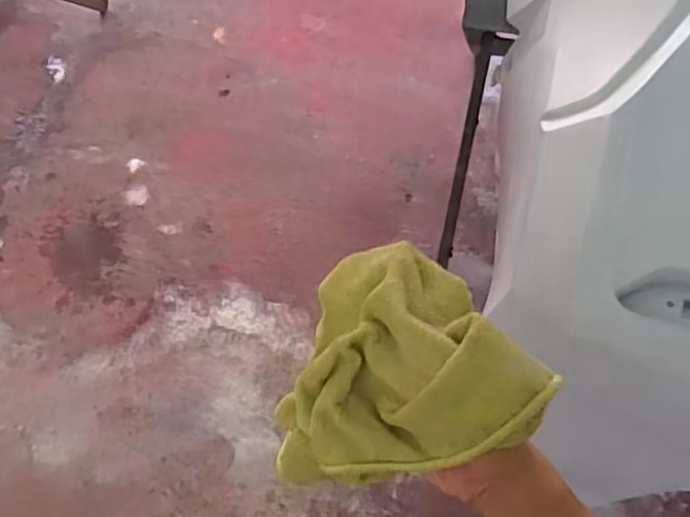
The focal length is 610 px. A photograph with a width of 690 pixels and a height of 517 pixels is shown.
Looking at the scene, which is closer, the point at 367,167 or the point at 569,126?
the point at 569,126

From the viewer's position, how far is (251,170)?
182.1 cm

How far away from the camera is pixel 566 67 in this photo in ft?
2.04

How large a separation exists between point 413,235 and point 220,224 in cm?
54.8

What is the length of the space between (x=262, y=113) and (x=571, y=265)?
60.20 inches

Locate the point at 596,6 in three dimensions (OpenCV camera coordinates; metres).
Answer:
(0.261, -0.261, 0.632)

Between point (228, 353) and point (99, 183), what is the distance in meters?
0.71

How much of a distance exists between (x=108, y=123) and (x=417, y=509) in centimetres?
147.7

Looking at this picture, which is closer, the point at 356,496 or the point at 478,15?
the point at 478,15

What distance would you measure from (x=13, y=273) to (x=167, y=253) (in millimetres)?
427

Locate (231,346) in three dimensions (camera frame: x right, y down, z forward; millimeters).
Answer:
(-292, 225, 1570)

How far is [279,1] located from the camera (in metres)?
2.21

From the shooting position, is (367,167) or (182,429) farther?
(367,167)

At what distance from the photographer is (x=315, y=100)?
77.25 inches

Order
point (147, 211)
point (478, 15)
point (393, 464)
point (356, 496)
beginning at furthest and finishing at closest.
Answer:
point (147, 211) → point (356, 496) → point (478, 15) → point (393, 464)

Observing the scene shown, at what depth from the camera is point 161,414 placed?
1.48 meters

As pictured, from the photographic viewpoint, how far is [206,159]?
72.58 inches

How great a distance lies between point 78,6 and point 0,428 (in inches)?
59.10

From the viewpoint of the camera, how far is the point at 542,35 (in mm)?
681

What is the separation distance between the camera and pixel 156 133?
1.92m

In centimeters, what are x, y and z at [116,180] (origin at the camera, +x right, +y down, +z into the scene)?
(-68.5, -23.3, 183.6)

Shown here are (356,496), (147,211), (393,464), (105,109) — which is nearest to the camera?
(393,464)

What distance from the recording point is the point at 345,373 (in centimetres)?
44.2
